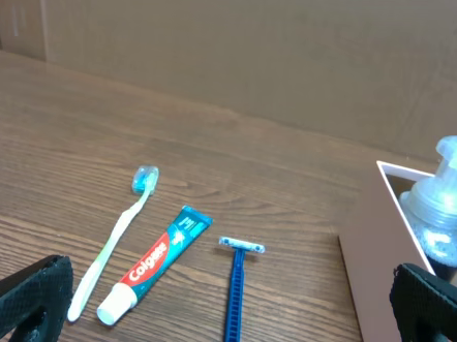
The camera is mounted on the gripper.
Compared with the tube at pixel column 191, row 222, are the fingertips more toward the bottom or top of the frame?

Bottom.

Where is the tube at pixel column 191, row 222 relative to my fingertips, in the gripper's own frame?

3.8 cm left, 13.5 cm down, 20.3 cm forward.

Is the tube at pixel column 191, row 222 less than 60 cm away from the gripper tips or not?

Yes.

